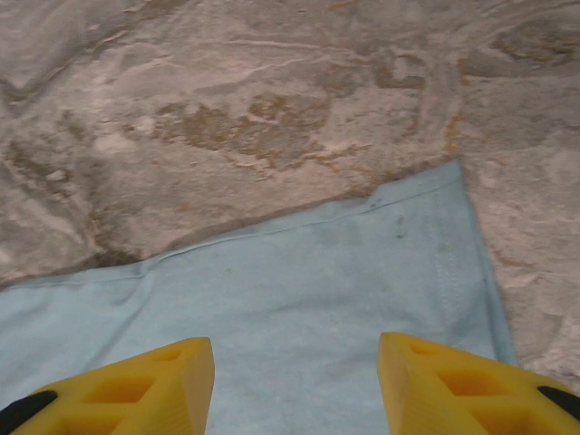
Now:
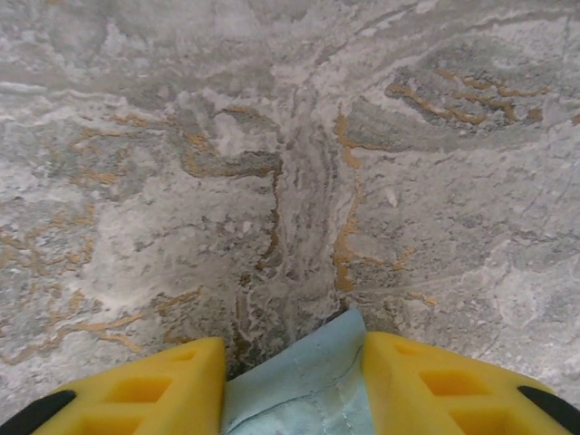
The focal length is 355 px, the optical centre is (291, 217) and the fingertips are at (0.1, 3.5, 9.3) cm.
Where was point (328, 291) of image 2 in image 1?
[441, 151]
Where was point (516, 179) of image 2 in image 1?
[569, 94]
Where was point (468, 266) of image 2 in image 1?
[530, 145]
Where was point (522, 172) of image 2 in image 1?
[574, 90]
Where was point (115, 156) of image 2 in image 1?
[344, 77]
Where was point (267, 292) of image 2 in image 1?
[407, 148]
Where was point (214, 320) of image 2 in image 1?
[377, 160]
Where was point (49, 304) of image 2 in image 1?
[301, 145]
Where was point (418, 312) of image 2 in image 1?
[492, 168]
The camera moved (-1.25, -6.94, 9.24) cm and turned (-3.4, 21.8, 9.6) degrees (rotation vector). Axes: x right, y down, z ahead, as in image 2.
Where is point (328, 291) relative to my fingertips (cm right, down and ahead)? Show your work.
Same point in image 1: (441, 151)
Lens distortion: small
With the camera's turn undone = (441, 151) rotated by (3.4, -21.8, -9.6) degrees = (286, 123)
Disparity in y = 123 − 291 = -168 px
Pixels from centre = 123 − 217 = -94 px
Depth = (focal length × move down − pixels from centre × move ahead) ÷ disparity = (355 × (-6.94) − (-94) × 9.24) ÷ (-168) = (-2463.7 − (-868.56)) ÷ (-168) = -1595.14 ÷ (-168) = 9.5 cm
Right of the camera = (x − centre x) × depth ÷ focal length = (328 − 291) × 9.5 ÷ 355 = 1.0 cm
Down from the camera = (y − centre y) × depth ÷ focal length = (291 − 217) × 9.5 ÷ 355 = 2.0 cm
Offset = (right, down, depth) − fingertips = (1.0, 2.0, 9.5) − (0.1, 3.5, 9.3) = (0.9, -1.5, 0.2) cm
If I closed now, would that point be between the fingertips? maybe
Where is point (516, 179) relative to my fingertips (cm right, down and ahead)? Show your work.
Same point in image 1: (569, 94)
Lens distortion: small
With the camera's turn undone = (569, 94) rotated by (3.4, -21.8, -9.6) degrees = (378, 66)
Disparity in x = 378 − 516 = -138 px
Pixels from centre = 378 − 291 = 87 px
Depth = (focal length × move right − pixels from centre × move ahead) ÷ disparity = (355 × (-1.25) − 87 × 9.24) ÷ (-138) = (-443.75 − 803.88) ÷ (-138) = -1247.63 ÷ (-138) = 9.0 cm
Right of the camera = (x − centre x) × depth ÷ focal length = (516 − 291) × 9.0 ÷ 355 = 5.7 cm
Down from the camera = (y − centre y) × depth ÷ focal length = (179 − 217) × 9.0 ÷ 355 = -1.0 cm
Offset = (right, down, depth) − fingertips = (5.7, -1.0, 9.0) − (0.1, 3.5, 9.3) = (5.6, -4.5, -0.3) cm
If I closed now, would that point be between the fingertips? no
